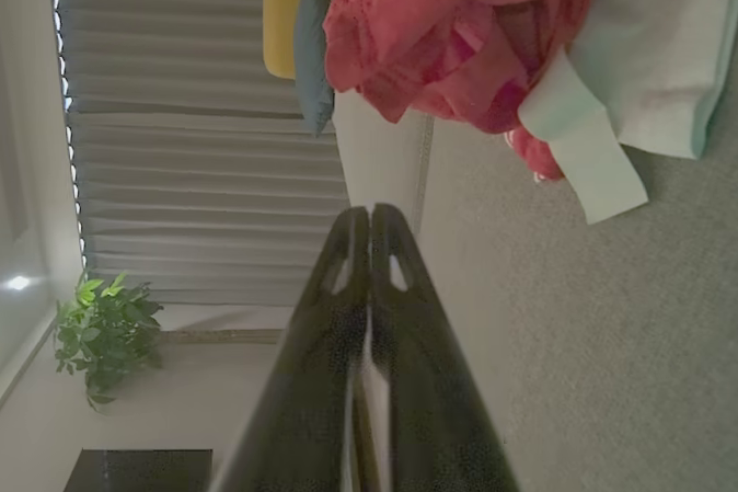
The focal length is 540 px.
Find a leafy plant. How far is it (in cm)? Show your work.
Position in the image: (107, 327)
Edges: (107, 402), (109, 284)
Apparent size = √((109 - 107)² + (402 - 284)²) = 118 px
True size ≈ 76.2 cm
Depth = focal length × true size / apparent size = 540 × 76.2 / 118 = 348.7 cm
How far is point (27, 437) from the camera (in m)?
3.094
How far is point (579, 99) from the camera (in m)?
0.180
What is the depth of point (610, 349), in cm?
18.9
